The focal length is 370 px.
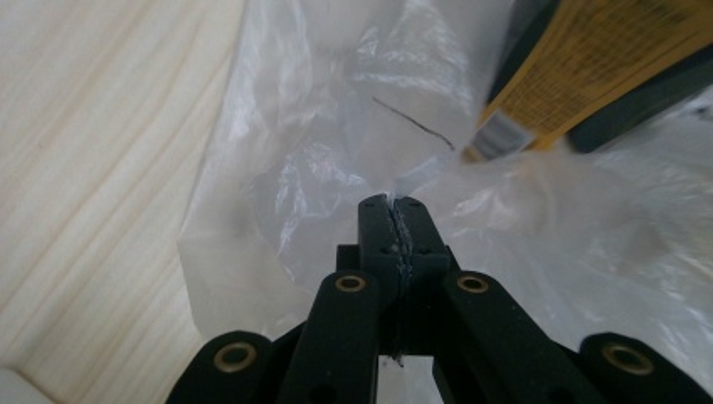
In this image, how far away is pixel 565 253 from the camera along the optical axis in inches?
5.20

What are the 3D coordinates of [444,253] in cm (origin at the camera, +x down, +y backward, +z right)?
(1.1, -8.0, 1.9)

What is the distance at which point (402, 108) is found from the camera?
152 mm

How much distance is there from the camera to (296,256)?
14.7 centimetres

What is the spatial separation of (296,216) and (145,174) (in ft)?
0.242

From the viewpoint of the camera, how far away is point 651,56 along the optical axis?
6.4cm

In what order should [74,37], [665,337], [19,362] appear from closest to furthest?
[665,337] → [19,362] → [74,37]

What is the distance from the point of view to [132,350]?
151 millimetres

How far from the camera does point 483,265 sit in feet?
0.449

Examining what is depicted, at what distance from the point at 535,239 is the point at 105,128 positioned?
0.631ft

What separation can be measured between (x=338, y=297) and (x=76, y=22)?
0.665 ft

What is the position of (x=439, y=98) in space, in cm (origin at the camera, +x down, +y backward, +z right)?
(-4.2, -14.9, 3.4)

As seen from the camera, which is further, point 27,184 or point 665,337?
point 27,184

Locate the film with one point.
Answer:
(370,179)

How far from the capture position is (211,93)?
167mm

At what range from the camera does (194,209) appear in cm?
15.9

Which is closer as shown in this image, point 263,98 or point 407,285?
point 407,285
